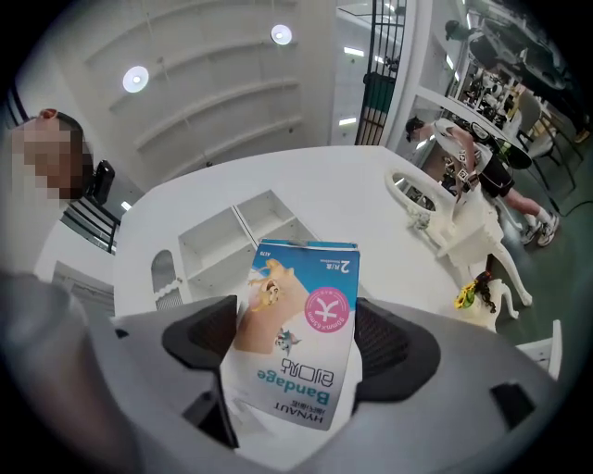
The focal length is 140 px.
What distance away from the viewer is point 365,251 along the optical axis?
903mm

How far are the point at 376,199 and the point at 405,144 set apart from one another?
3.574 metres

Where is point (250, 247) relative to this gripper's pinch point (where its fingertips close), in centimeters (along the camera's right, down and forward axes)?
(-24.5, 2.8, 64.3)

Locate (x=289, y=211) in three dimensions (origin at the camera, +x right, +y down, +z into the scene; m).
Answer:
(-0.041, -0.131, 0.847)

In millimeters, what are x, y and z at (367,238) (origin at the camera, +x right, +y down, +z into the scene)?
(517, 40, 956)

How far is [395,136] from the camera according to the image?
2549 mm

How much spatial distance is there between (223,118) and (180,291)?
4.966 m

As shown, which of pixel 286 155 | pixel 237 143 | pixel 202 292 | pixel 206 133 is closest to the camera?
pixel 202 292

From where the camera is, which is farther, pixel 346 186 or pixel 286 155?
pixel 286 155

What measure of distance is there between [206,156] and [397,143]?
551.3 cm

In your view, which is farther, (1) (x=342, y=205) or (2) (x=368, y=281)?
(1) (x=342, y=205)

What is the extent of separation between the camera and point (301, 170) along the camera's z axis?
139.8cm

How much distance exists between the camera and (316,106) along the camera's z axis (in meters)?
3.673

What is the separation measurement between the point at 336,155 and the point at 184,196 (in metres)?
1.863

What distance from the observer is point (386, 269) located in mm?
826

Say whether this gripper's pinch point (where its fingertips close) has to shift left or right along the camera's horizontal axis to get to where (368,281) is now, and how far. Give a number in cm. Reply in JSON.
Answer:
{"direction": "right", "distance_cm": 45.7}

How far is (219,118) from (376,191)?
4.790m

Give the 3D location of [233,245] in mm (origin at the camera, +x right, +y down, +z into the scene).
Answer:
(-463, 95, 974)

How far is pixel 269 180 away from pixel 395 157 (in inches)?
68.66

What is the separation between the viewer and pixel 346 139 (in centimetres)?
482.0

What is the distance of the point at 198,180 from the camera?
1.475m

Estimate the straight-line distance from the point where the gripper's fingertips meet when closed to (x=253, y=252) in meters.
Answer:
0.734

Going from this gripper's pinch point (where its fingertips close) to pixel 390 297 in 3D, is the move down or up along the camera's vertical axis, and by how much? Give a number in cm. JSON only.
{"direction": "down", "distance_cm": 35.1}

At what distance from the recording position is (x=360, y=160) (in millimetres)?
1501

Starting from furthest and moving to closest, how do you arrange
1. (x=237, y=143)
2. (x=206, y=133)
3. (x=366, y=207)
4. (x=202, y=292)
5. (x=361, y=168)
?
1. (x=237, y=143)
2. (x=206, y=133)
3. (x=361, y=168)
4. (x=366, y=207)
5. (x=202, y=292)

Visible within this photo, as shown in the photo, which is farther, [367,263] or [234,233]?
[234,233]

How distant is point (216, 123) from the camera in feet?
10.748
